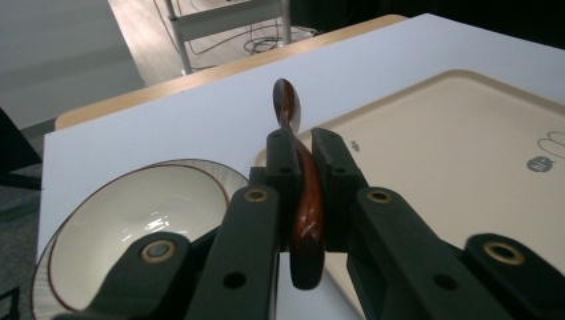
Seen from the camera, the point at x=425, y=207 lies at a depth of 10.8 in.
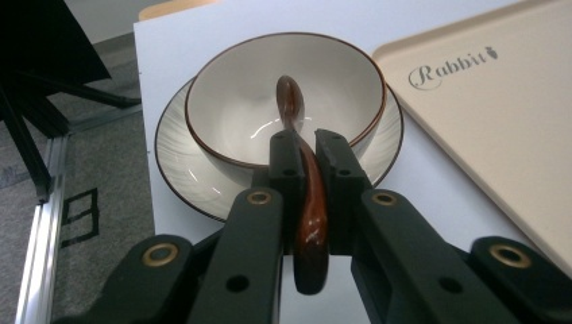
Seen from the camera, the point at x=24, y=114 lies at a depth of 44.0 in.
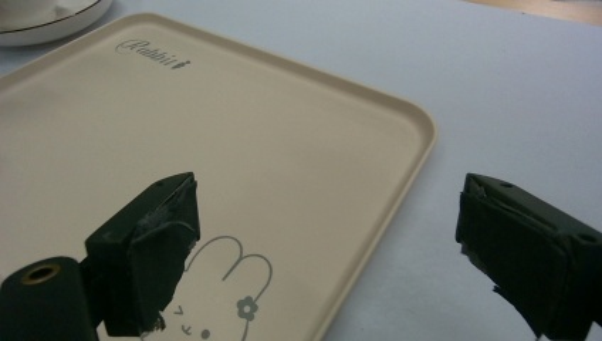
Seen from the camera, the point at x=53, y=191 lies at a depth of 8.7 in.
